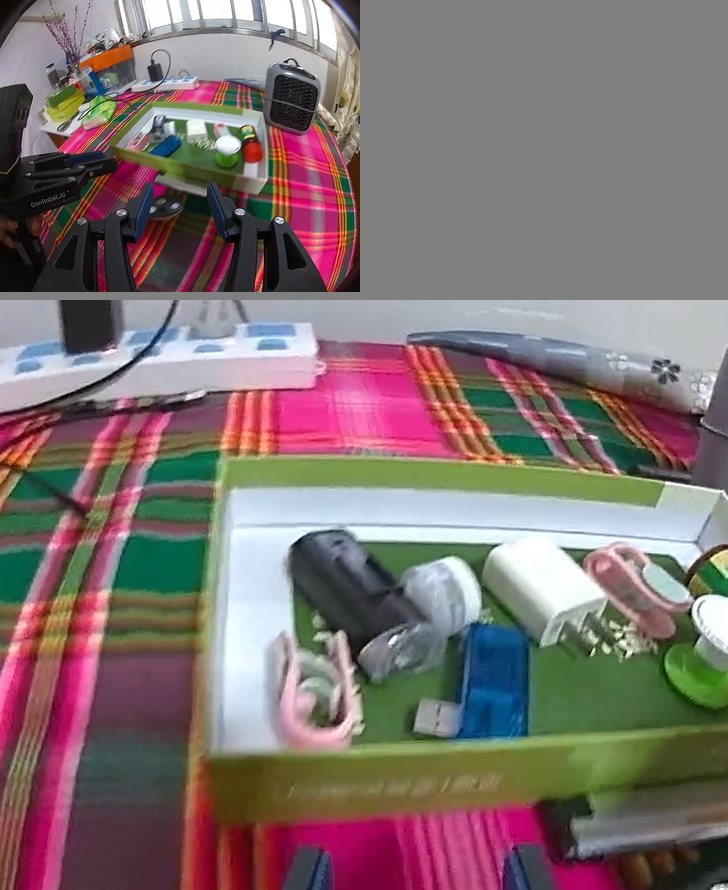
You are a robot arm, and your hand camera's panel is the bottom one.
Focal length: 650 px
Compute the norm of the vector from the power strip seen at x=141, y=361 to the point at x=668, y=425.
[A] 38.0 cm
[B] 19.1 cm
A
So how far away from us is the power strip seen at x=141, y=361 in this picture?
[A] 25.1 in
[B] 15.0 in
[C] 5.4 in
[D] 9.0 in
B
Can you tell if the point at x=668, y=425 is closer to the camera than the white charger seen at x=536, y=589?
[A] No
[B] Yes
A
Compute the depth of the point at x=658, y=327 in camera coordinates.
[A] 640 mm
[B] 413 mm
A
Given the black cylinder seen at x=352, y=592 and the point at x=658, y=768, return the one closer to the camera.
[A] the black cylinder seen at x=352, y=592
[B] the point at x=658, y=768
B
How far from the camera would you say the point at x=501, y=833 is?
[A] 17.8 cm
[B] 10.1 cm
A
